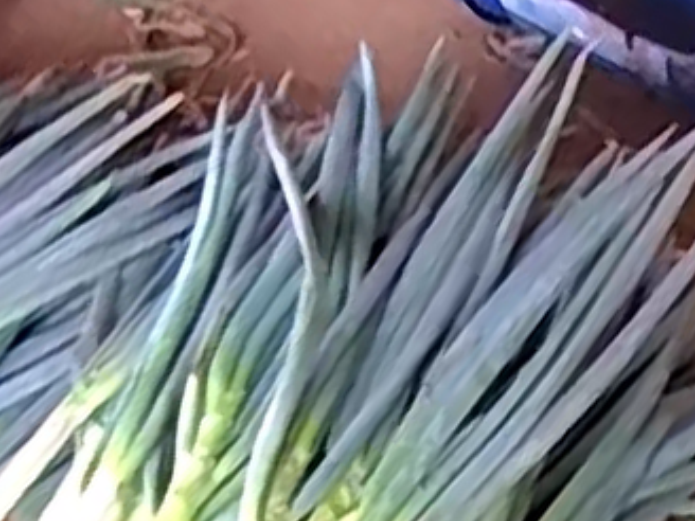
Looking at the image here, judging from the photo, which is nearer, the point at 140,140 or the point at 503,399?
the point at 503,399

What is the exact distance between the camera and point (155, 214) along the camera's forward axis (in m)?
1.232

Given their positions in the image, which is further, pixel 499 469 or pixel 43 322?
pixel 43 322

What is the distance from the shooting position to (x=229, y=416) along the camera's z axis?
908 mm

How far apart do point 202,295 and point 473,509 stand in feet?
0.889

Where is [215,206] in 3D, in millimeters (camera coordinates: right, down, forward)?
(-104, -43, 1062)

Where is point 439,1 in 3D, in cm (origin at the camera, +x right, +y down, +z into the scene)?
(11.2, -31.5, 161.0)

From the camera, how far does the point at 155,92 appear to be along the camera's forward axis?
1477 mm

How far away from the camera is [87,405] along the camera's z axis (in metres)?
0.981

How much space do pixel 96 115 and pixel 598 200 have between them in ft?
1.983

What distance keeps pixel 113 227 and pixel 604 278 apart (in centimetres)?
48.9

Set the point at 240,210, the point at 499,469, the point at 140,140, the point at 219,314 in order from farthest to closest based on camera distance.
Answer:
the point at 140,140
the point at 240,210
the point at 219,314
the point at 499,469

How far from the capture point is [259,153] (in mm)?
1108

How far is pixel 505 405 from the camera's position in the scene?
0.876 metres

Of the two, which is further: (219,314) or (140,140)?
(140,140)

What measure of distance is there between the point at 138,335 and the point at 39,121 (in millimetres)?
417

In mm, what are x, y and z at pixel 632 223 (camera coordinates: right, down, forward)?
(204, -27, 937)

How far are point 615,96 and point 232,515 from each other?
0.838 meters

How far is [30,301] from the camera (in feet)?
3.809

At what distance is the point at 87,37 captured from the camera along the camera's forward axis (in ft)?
5.785

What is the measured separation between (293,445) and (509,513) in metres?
0.147

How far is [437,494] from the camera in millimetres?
842

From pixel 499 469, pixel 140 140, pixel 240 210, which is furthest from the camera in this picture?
pixel 140 140
